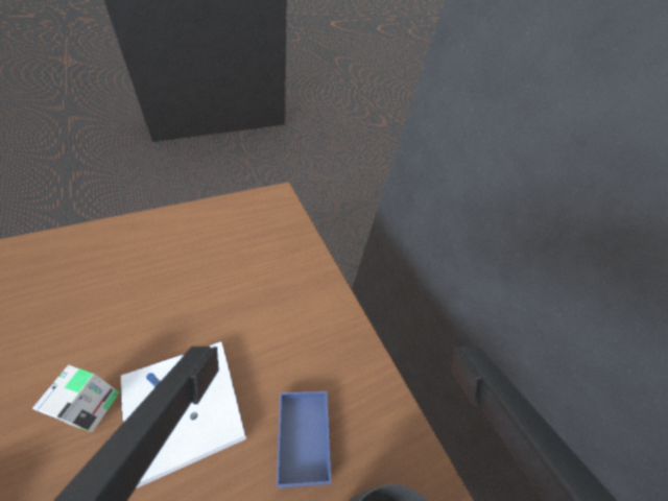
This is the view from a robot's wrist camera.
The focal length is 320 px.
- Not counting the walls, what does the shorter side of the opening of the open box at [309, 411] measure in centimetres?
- about 5.0 centimeters
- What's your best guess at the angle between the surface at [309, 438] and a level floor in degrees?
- about 0 deg
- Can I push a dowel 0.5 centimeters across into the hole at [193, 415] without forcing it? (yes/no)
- yes
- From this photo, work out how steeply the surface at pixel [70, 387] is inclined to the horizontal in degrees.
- about 0 deg
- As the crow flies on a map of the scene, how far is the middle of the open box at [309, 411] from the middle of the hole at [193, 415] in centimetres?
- about 11.9 centimeters
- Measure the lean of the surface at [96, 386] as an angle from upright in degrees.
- about 0 deg
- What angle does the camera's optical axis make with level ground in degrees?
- about 50 deg
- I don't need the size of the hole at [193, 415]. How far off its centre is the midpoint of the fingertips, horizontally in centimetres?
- about 12.1 centimeters
